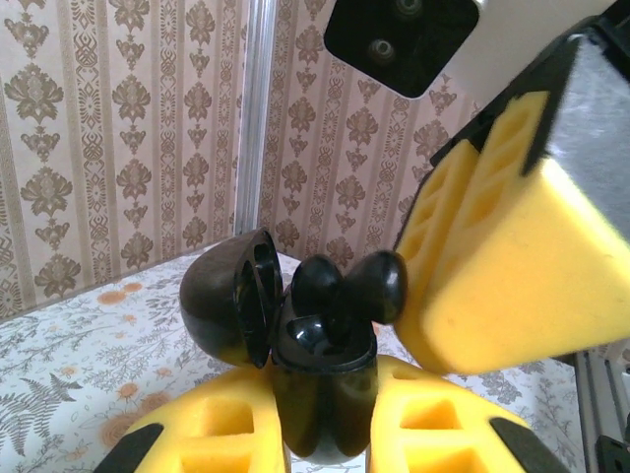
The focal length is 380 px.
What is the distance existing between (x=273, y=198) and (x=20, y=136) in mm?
499

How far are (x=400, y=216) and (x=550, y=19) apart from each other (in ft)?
2.145

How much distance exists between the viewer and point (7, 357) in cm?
46.0

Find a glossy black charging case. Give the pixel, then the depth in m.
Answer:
(320,414), 0.067 m

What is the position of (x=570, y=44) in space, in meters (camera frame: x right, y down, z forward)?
(0.055, -0.042, 0.082)

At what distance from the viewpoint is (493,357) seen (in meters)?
0.069

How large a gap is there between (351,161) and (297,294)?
2.345ft

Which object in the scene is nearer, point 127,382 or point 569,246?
point 569,246

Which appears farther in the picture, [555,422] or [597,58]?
[555,422]

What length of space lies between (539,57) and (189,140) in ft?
2.416

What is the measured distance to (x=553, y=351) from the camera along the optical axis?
0.066 metres

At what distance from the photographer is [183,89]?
69.9cm

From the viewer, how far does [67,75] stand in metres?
0.529

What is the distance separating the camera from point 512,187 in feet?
0.226

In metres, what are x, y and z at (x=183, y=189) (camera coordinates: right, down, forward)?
(-0.272, -0.096, 0.773)

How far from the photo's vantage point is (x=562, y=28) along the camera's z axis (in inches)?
4.25

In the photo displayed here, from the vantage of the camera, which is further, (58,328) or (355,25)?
(58,328)

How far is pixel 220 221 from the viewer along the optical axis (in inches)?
35.44
